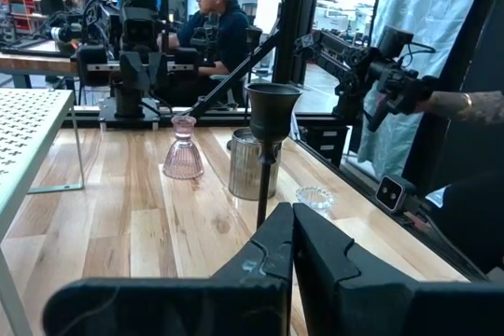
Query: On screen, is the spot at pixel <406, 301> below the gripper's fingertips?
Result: Yes.
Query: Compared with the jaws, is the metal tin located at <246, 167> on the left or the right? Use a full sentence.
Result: To line up with the metal tin located at <246, 167>, the gripper must shift left.
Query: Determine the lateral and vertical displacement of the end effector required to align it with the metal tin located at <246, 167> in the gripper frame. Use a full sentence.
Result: In the end effector's frame, pointing the fingers straight at the metal tin located at <246, 167> calls for a shift of 0.040 metres left and 0.093 metres down.
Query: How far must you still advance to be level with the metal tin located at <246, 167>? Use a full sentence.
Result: The forward distance from the fingertips along the gripper's axis to the metal tin located at <246, 167> is 0.331 metres.
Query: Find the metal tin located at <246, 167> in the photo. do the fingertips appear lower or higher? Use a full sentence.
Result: The fingertips are lower in the photo.
